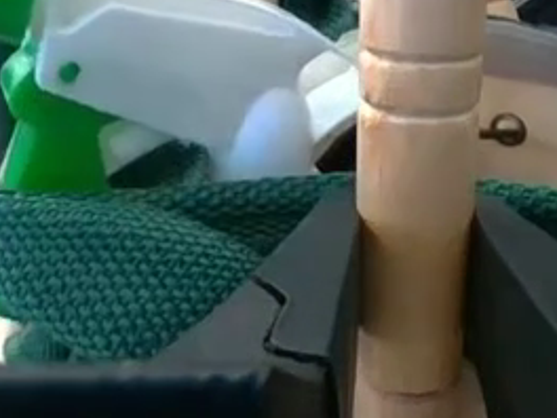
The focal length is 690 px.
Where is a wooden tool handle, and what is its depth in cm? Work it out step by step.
Pixel: (416, 157)
Edges: (357, 194), (475, 194)
Size in the image = 475 - 357 = 118 px
Real size ~ 1.7 cm
Distance = focal length * real size / size in the image = 690 * 1.7 / 118 = 9.9 cm
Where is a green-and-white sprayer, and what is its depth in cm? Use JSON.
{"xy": [127, 72], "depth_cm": 12.3}
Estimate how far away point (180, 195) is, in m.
0.119
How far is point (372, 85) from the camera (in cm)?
9.5
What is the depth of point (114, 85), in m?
0.122
